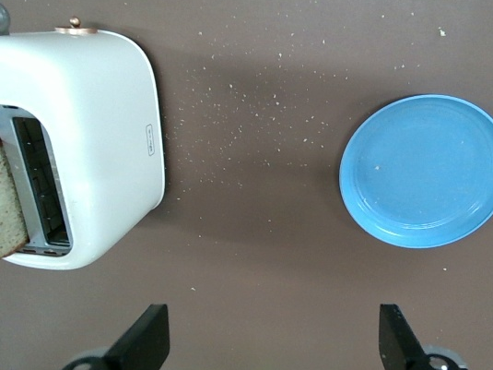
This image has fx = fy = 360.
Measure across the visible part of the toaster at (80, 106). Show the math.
True size ≈ 25.0 cm
Opposite edges: (77, 20), (86, 263)
Size in pixels = √((86 - 77)² + (263 - 20)²) = 243 px
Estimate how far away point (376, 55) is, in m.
0.399
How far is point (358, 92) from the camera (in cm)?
41.7
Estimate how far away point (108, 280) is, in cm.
57.3
